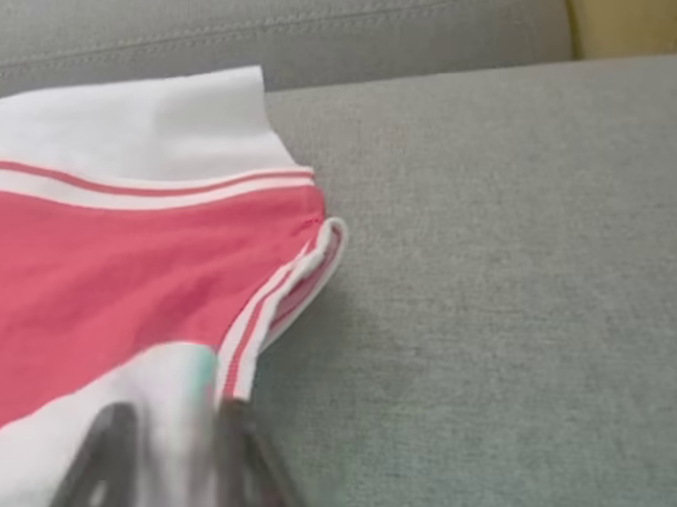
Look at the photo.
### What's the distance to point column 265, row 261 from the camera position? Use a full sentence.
The estimated depth of point column 265, row 261 from the camera is 20.3cm.

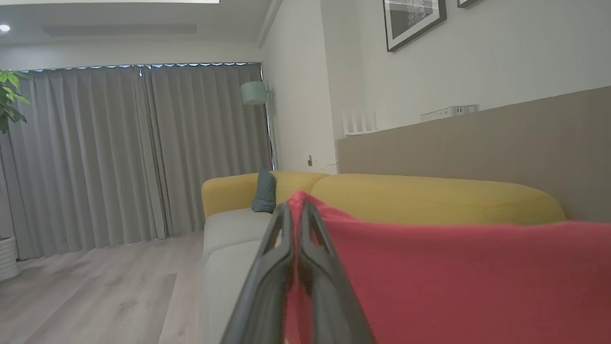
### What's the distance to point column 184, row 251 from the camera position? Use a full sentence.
The estimated depth of point column 184, row 251 from the camera is 268.8cm.

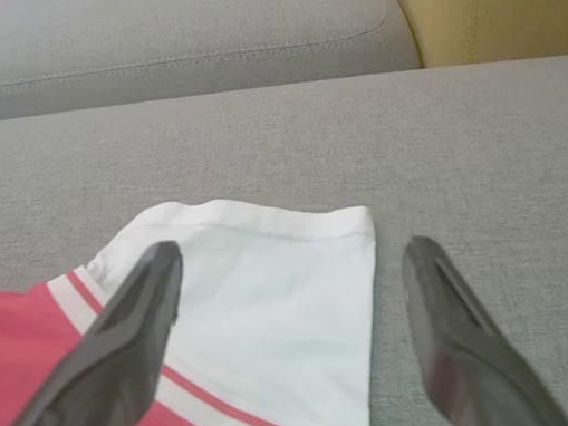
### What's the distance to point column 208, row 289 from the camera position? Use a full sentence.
The estimated depth of point column 208, row 289 from the camera is 23.9cm.

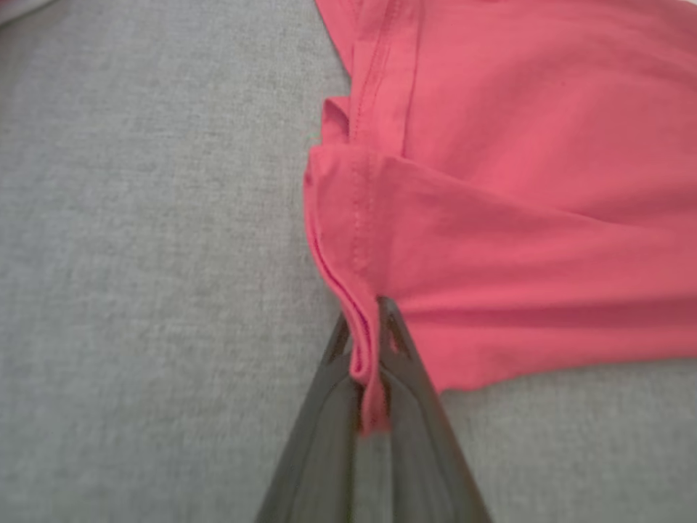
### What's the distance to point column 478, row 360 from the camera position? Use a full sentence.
The estimated depth of point column 478, row 360 from the camera is 10.5cm.

